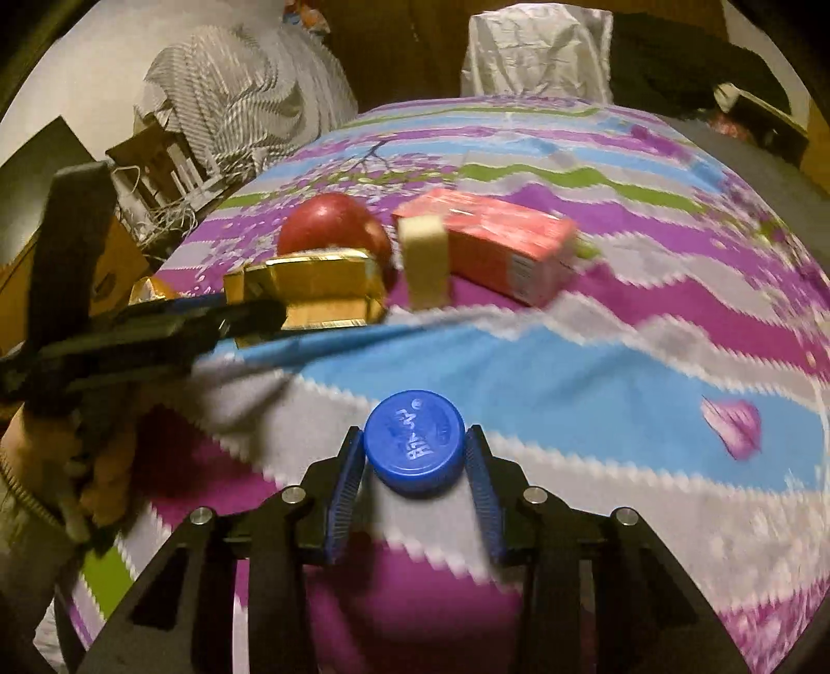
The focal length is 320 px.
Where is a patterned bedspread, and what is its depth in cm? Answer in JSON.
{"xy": [669, 389], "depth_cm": 12.5}
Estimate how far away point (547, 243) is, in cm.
16.4
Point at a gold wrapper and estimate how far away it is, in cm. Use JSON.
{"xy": [327, 289], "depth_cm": 17.8}
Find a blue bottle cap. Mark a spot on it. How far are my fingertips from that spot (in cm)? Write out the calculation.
Where the fingertips would meet: pixel (417, 444), depth ~ 12.9 cm
Blue bottle cap: pixel (413, 436), depth ~ 11.9 cm
Ahead = object depth - fingertip depth = 11.9 - 12.9 = -1.0 cm
Right of the fingertips ~ -0.2 cm
Down from the fingertips ~ -0.6 cm
Distance = sqrt(ahead**2 + right**2 + down**2) = sqrt((-1.0)**2 + (-0.2)**2 + (-0.6)**2) = 1.2 cm
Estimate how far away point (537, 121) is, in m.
0.456
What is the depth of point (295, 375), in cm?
17.8
